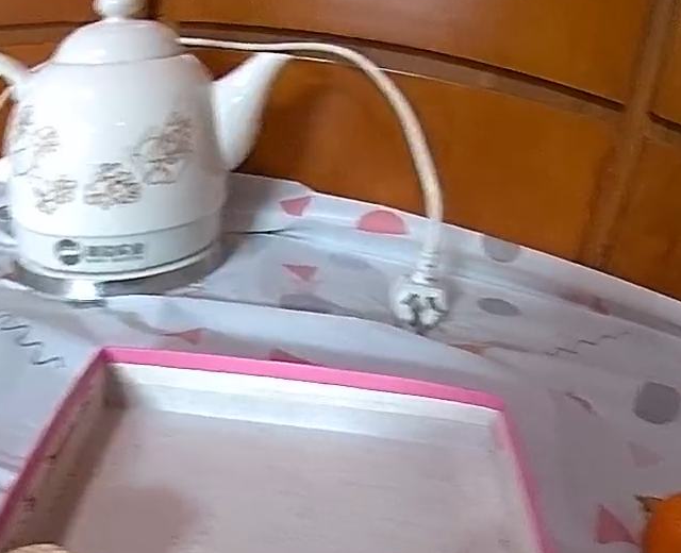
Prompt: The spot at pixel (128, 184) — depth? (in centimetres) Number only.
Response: 36.7

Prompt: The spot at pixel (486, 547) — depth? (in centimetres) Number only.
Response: 23.7

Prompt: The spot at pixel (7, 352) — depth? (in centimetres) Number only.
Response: 31.6

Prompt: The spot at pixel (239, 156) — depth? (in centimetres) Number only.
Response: 43.0

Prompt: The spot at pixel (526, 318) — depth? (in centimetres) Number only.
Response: 44.4

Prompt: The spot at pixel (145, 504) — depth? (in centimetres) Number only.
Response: 23.2

